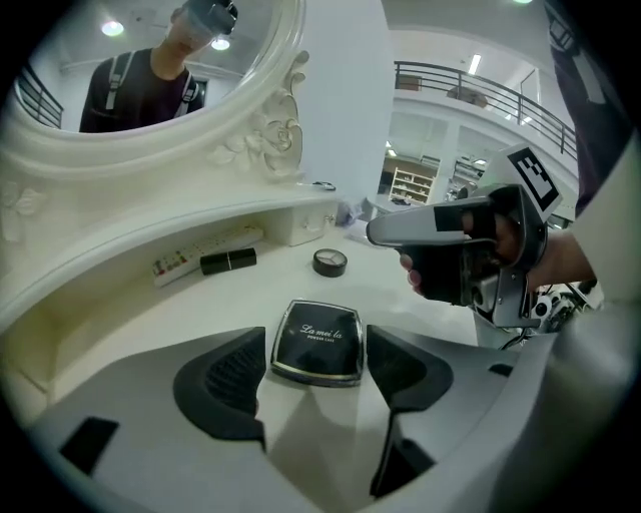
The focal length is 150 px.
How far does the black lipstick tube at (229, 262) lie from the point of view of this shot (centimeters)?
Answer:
Around 18 centimeters
